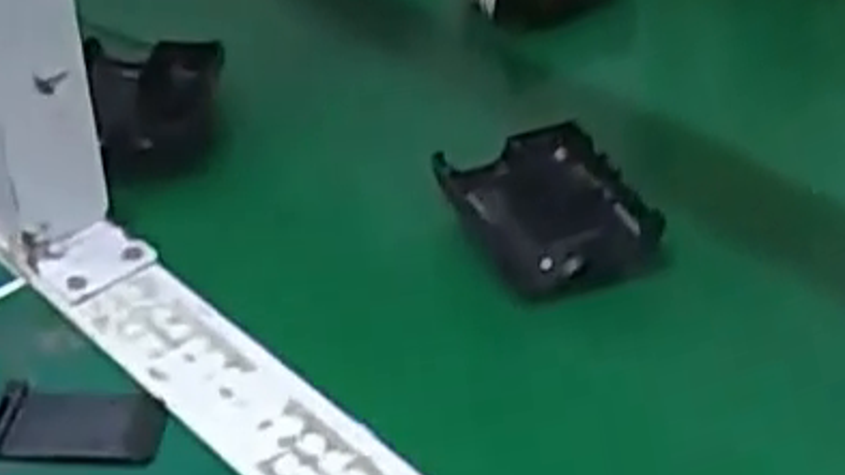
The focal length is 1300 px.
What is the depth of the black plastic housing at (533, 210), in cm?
52.7
